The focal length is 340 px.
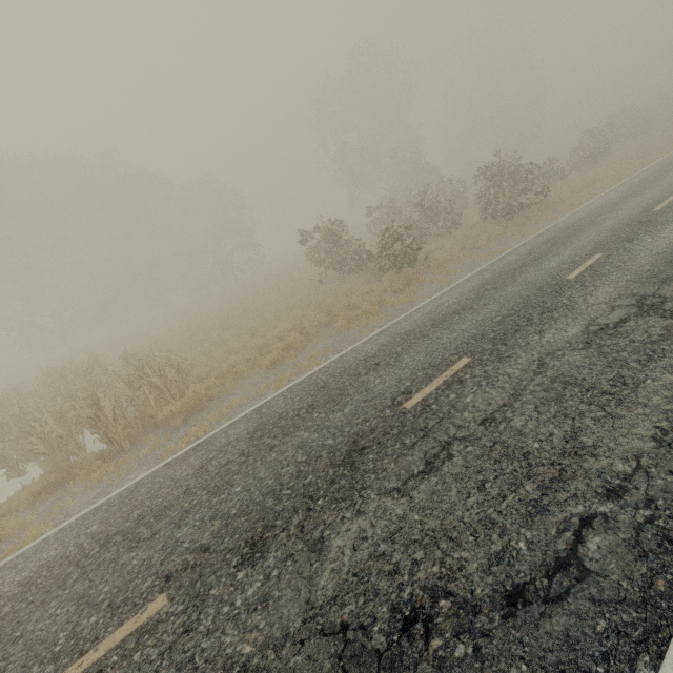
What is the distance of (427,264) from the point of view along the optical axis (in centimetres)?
1625

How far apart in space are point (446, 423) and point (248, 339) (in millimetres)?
10327

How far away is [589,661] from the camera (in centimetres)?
238

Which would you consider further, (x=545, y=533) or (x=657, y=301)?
(x=657, y=301)

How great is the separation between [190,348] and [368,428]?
13.7 m

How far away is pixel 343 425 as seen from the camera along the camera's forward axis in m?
5.90

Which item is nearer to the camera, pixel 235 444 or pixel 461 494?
pixel 461 494

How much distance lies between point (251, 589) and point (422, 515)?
203 cm

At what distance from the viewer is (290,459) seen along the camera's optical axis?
18.2 ft

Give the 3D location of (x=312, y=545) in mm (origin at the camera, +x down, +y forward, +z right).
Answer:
(2427, 3912, -275)

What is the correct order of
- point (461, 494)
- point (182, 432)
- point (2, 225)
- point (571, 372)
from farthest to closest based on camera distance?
point (2, 225) → point (182, 432) → point (571, 372) → point (461, 494)

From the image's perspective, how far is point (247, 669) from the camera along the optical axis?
2992 mm

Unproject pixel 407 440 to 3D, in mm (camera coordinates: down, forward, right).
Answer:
(1535, 4988, 1052)

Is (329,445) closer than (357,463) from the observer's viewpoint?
No

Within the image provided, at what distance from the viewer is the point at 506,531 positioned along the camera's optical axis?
3350 millimetres

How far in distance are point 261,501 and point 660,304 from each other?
7.57 m

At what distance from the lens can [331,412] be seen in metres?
6.43

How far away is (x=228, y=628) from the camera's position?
337cm

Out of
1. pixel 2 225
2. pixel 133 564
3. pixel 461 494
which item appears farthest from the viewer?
pixel 2 225

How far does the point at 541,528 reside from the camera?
3.27 meters
